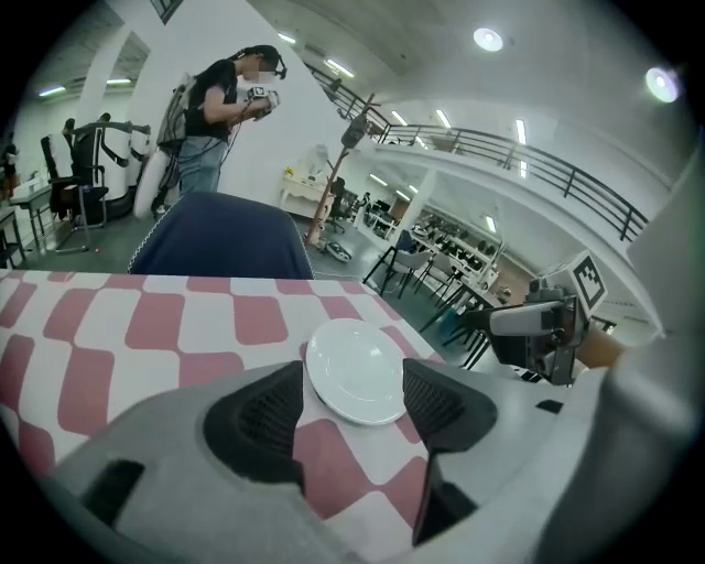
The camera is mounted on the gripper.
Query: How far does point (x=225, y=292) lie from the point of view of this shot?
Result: approx. 0.20 metres
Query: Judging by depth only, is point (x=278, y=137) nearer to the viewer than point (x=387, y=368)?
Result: no
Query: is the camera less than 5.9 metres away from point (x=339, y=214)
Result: yes
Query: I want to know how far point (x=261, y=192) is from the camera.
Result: approx. 2.56 metres
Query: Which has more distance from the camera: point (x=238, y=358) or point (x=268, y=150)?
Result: point (x=268, y=150)
